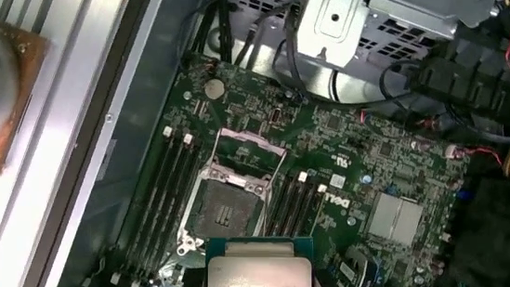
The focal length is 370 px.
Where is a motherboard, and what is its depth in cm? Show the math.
Pixel: (249, 157)
Edges: (145, 159), (439, 252)
Size in the image = √((439 − 145)² + (252 − 159)²) = 308 px
Physical size ≈ 30.5 cm
Depth = focal length × physical size ÷ size in the image = 370 × 30.5 ÷ 308 = 36.6 cm
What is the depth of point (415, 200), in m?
0.357
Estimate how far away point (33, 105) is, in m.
0.386
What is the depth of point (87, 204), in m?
0.218
